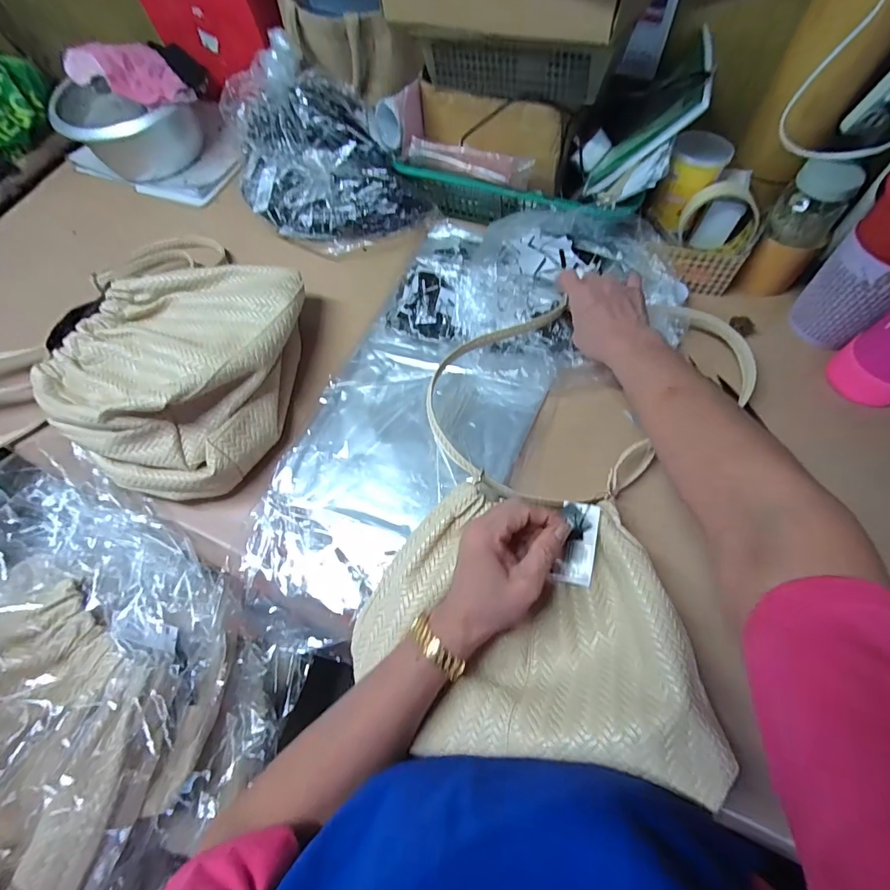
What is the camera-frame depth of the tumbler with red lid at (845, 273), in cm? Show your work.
Edges: (889, 187), (790, 323)
Physical span parallel to the image plane ≈ 17.7 cm
Span in pixels = √((889 - 790)² + (323 - 187)²) = 168 px
Focal length ≈ 440 px
Distance from the camera = focal length · physical span / span in pixels = 440 · 17.7 / 168 = 46.4 cm
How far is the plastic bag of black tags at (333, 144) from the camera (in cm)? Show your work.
Edges: (273, 28), (401, 230)
Physical span parallel to the image plane ≈ 33.6 cm
Span in pixels = √((401 - 273)² + (230 - 28)²) = 239 px
Distance from the camera = focal length · physical span / span in pixels = 440 · 33.6 / 239 = 61.9 cm
